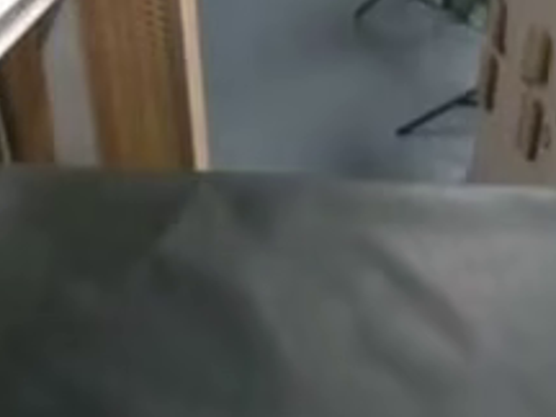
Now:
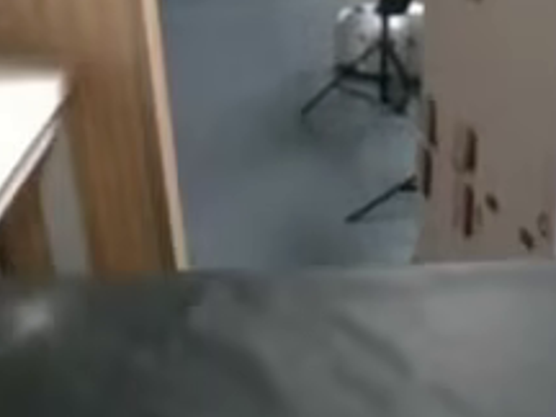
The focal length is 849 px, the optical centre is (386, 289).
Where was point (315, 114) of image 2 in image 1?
[371, 16]
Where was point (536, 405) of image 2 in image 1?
out of view
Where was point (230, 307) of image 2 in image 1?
[224, 227]
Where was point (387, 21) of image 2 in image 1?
out of view
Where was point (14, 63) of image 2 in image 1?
out of view
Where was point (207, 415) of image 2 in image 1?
[164, 391]
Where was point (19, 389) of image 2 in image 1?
out of view
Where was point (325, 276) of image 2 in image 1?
[364, 190]
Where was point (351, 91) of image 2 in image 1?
out of view
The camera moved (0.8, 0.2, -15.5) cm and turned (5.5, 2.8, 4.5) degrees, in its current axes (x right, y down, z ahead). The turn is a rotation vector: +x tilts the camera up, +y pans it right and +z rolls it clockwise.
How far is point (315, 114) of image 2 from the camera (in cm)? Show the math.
Same point in image 1: (371, 16)
Lens distortion: small
With the camera's turn undone = (371, 16) rotated by (-5.5, -2.8, -4.5) degrees = (313, 106)
Parallax in y = 106 − 114 = -8 px, too small to triangulate
Depth ≈ 334.5 cm
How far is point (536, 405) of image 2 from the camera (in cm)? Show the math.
Same point in image 1: out of view, so can't triangulate
Depth ≈ 43.0 cm
